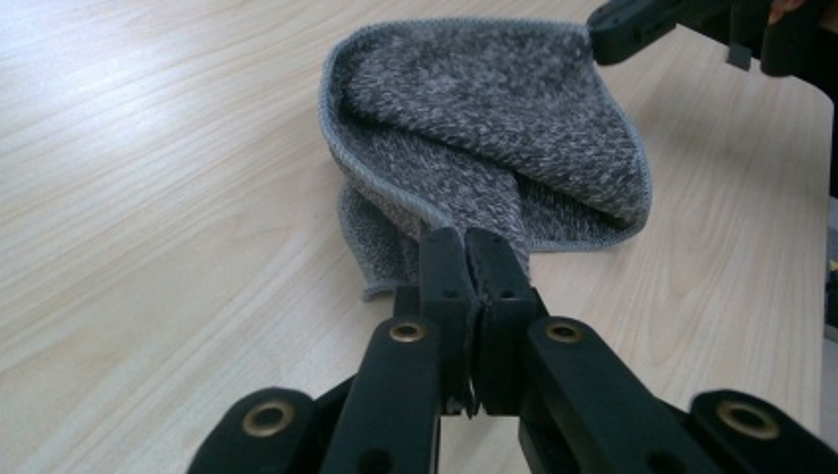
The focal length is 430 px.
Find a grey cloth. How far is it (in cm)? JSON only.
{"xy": [495, 129], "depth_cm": 19.5}
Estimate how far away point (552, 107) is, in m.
0.21
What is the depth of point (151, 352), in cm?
15.5
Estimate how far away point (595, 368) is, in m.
0.06
